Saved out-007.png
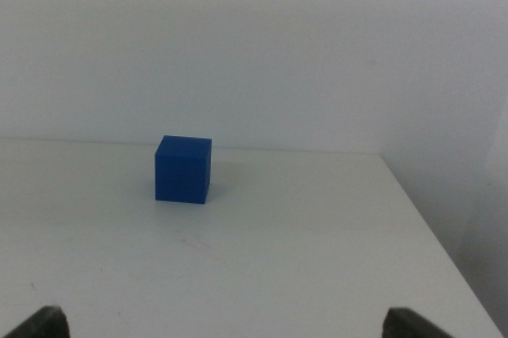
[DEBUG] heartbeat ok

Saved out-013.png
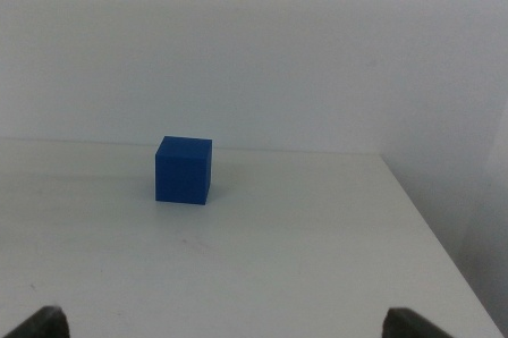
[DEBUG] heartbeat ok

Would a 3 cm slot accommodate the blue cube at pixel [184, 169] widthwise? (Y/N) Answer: N
